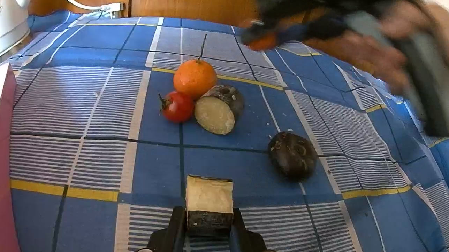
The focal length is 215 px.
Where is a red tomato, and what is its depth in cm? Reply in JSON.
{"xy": [177, 105], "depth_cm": 15.9}
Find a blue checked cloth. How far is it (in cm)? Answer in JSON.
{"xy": [95, 131], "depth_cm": 14.8}
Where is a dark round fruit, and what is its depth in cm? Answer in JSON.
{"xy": [292, 155], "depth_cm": 14.6}
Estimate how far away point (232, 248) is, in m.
0.089
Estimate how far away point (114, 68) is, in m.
0.204
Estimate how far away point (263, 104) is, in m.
0.218
